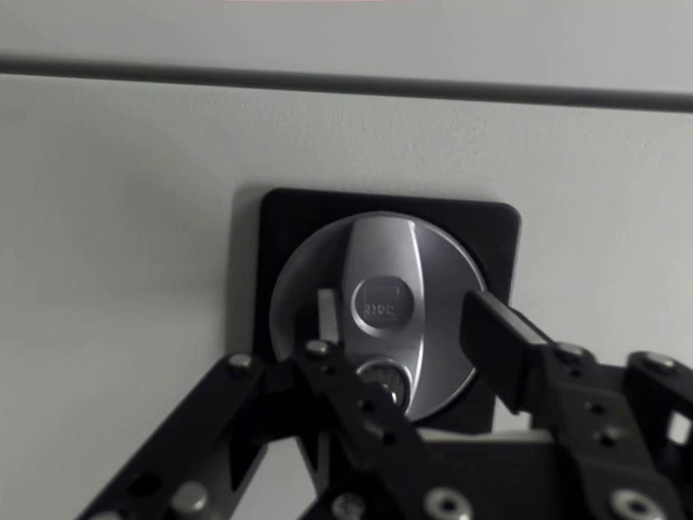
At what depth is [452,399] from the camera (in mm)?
173

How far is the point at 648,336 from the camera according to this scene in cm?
18.0

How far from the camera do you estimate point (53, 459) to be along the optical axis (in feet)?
0.588

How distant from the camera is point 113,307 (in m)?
0.172

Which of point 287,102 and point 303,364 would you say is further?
point 287,102

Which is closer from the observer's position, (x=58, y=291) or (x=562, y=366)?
(x=562, y=366)

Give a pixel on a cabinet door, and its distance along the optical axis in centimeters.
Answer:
(34,253), 16.9 centimeters

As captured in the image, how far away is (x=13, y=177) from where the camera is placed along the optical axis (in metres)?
0.166

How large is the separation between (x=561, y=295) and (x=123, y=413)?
0.533 ft

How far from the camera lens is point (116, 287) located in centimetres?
17.1

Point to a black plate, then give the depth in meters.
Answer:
(495,246), 0.168 meters

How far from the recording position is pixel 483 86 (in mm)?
172

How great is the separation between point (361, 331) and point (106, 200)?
0.326 feet

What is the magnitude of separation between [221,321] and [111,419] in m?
0.057

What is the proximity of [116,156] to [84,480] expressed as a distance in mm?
123

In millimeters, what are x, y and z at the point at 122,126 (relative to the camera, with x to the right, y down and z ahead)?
(-77, -46, 165)

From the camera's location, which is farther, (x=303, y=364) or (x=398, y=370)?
(x=398, y=370)

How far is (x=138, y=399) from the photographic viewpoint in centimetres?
17.7

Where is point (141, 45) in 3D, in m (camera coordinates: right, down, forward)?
(-0.072, -0.075, 0.168)

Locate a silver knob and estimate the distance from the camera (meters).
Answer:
(441, 303), 0.167 meters
